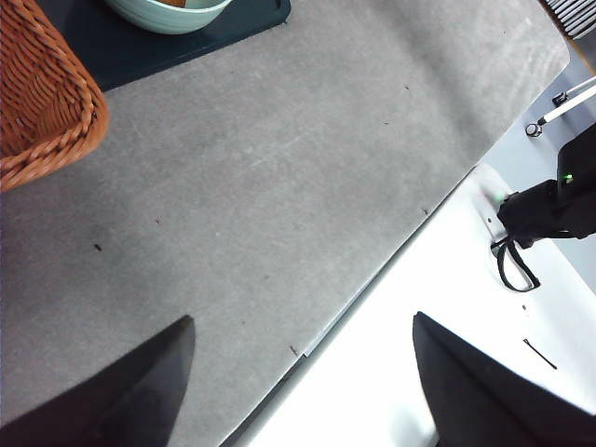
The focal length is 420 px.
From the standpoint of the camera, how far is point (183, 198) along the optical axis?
32.6 cm

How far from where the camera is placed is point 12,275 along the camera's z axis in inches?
10.05

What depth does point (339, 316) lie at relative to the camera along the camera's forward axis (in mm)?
364

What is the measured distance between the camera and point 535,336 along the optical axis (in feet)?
1.578

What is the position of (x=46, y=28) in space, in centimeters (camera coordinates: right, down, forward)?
(-15.2, -11.5, 24.8)

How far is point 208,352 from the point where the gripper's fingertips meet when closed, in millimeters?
197

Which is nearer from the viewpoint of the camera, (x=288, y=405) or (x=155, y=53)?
(x=288, y=405)

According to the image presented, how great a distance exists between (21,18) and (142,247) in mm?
155

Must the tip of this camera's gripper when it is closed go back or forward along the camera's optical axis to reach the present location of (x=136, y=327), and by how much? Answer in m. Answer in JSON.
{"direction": "forward", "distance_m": 0.157}

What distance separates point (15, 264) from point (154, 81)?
175 mm

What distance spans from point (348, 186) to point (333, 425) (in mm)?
213

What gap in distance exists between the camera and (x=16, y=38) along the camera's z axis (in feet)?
0.824

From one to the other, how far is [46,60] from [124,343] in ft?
0.585

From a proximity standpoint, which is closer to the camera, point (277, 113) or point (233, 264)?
point (233, 264)

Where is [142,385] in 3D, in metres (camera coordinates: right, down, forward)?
(-0.034, 0.034, 0.090)

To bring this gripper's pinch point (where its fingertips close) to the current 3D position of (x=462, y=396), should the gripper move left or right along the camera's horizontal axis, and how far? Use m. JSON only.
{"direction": "right", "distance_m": 0.032}

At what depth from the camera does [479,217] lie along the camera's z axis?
499mm

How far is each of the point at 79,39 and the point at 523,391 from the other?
14.28 inches

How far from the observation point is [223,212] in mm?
339

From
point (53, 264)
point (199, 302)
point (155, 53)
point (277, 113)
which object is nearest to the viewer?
point (53, 264)

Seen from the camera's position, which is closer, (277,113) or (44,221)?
(44,221)

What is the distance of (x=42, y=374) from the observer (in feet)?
0.810

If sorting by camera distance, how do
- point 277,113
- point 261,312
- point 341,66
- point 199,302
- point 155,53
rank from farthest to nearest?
1. point 341,66
2. point 277,113
3. point 155,53
4. point 261,312
5. point 199,302

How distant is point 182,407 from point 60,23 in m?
0.292

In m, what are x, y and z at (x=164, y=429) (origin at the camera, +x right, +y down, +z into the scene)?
(-0.034, 0.049, 0.101)

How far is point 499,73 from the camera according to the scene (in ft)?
2.124

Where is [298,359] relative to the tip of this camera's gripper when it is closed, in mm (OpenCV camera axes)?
(-6, 76, 207)
